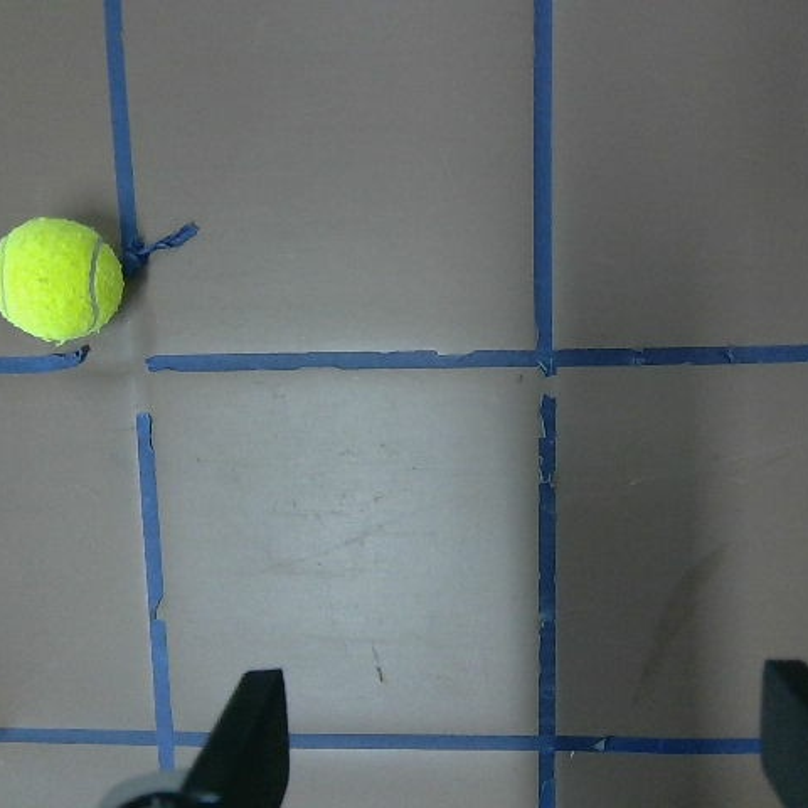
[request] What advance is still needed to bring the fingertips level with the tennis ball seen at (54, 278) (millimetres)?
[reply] ~252 mm
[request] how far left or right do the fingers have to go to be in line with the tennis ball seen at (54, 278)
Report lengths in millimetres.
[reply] 220 mm to the left
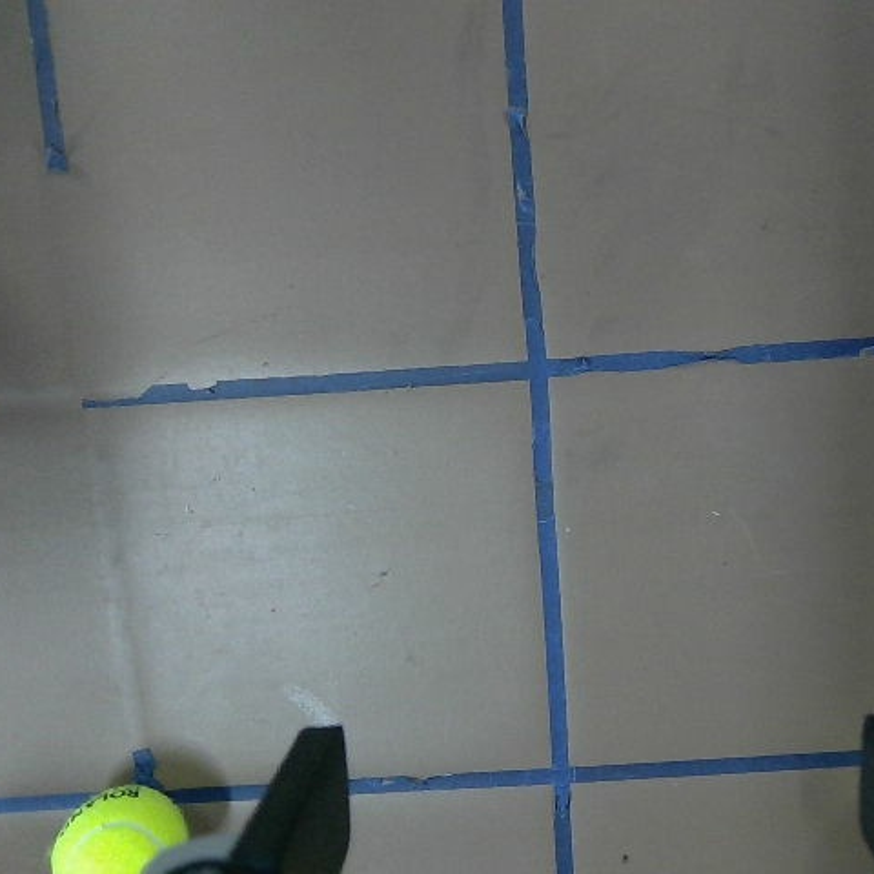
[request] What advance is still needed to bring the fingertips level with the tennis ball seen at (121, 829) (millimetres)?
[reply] ~272 mm
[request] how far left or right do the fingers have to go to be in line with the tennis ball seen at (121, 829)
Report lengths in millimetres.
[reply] 234 mm to the left
